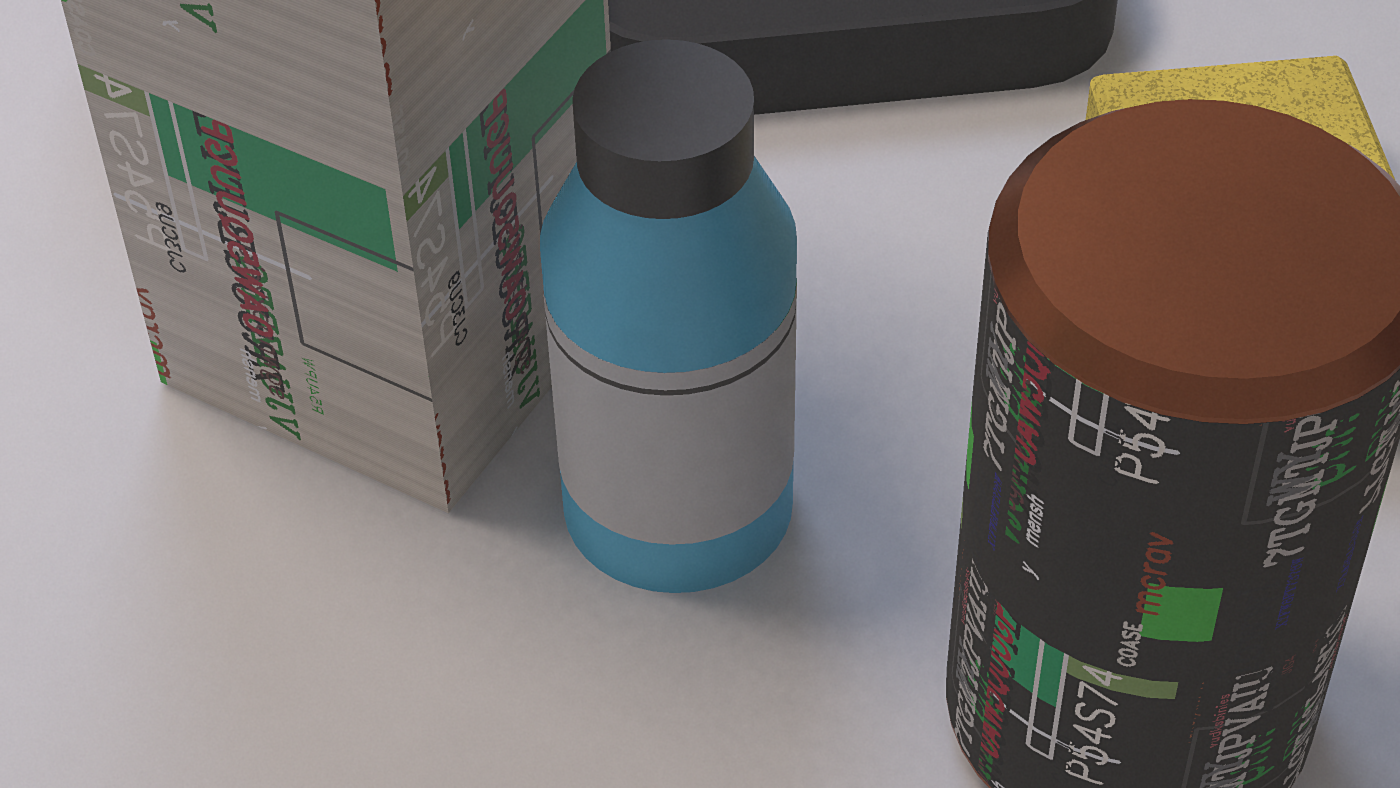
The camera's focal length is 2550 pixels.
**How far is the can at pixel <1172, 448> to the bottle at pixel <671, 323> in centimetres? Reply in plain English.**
Somewhere around 10.1 cm.

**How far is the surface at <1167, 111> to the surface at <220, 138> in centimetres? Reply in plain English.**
Somewhere around 16.7 cm.

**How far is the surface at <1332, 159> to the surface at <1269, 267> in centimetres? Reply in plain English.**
Somewhere around 2.6 cm.

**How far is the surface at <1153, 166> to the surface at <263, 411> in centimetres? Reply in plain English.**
Somewhere around 20.2 cm.

